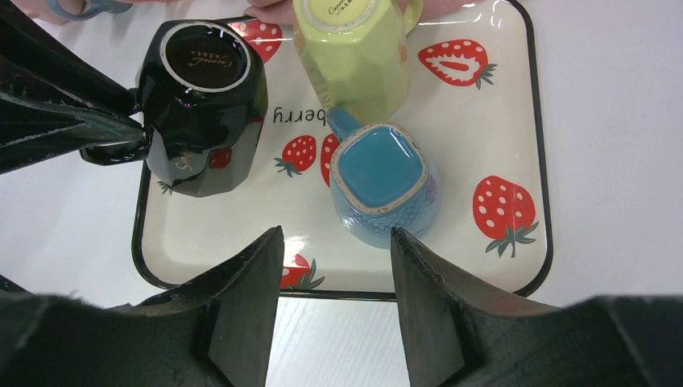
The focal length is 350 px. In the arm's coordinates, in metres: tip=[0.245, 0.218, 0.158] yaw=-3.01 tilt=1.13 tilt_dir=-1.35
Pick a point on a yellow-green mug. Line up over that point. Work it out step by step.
Yellow-green mug: pixel (354, 48)
Spot straight below the gripper: (371, 254)
Gap right in the picture ≈ 0.004 m
Gap up in the picture ≈ 0.119 m
Picture right, in the arm's axes = (cos(yaw), sin(yaw)) = (cos(-3.01), sin(-3.01)) = (-0.991, -0.131)
Picture up, in the arm's axes = (-sin(yaw), cos(yaw)) = (0.131, -0.991)
Move = gap right · picture right + gap up · picture up = 0.004 · (-0.991, -0.131) + 0.119 · (0.131, -0.991) = (0.012, -0.118) m
New position = tip + move = (0.245, 0.218) + (0.012, -0.118) = (0.257, 0.100) m
Length of the move = √(0.012² + (-0.118)²) = 0.119 m
Lined up already (within 0.02 m)? 0.119 ≥ 0.02, so no
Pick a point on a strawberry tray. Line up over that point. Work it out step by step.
Strawberry tray: pixel (242, 234)
Spot straight below the gripper: (371, 254)
Gap right in the picture ≈ -0.116 m
Gap up in the picture ≈ 0.019 m
Picture right, in the arm's axes = (cos(yaw), sin(yaw)) = (cos(-3.01), sin(-3.01)) = (-0.991, -0.131)
Picture up, in the arm's axes = (-sin(yaw), cos(yaw)) = (0.131, -0.991)
Move = gap right · picture right + gap up · picture up = -0.116 · (-0.991, -0.131) + 0.019 · (0.131, -0.991) = (0.117, -0.004) m
New position = tip + move = (0.245, 0.218) + (0.117, -0.004) = (0.362, 0.214) m
Length of the move = √(0.117² + (-0.004)²) = 0.117 m
Lined up already (within 0.02 m)? 0.117 ≥ 0.02, so no
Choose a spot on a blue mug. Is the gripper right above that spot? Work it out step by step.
Blue mug: pixel (382, 178)
Spot straight below the gripper: (371, 254)
Gap right in the picture ≈ 0.018 m
Gap up in the picture ≈ 0.036 m
Picture right, in the arm's axes = (cos(yaw), sin(yaw)) = (cos(-3.01), sin(-3.01)) = (-0.991, -0.131)
Picture up, in the arm's axes = (-sin(yaw), cos(yaw)) = (0.131, -0.991)
Move = gap right · picture right + gap up · picture up = 0.018 · (-0.991, -0.131) + 0.036 · (0.131, -0.991) = (-0.013, -0.038) m
New position = tip + move = (0.245, 0.218) + (-0.013, -0.038) = (0.232, 0.180) m
Length of the move = √((-0.013)² + (-0.038)²) = 0.040 m
Lined up (within 0.02 m)? 0.040 ≥ 0.02, so no
